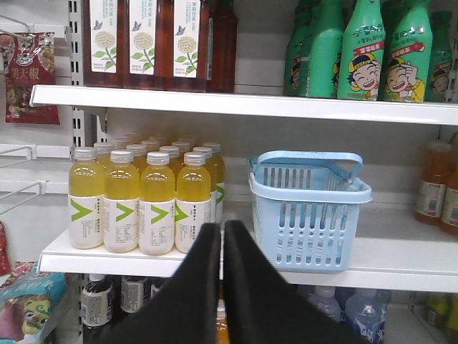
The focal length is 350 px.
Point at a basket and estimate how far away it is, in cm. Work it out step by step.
Pixel: (308, 233)
Endpoints: (307, 271), (311, 152)
Size in pixels = sqrt((311 - 307)**2 + (271 - 152)**2) = 119 px
Physical size ~ 20.4 cm
Distance from the camera = focal length * physical size / size in pixels = 350 * 20.4 / 119 = 60.0 cm
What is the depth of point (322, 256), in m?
0.592
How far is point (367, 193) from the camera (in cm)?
56.0
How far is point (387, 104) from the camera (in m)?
0.566
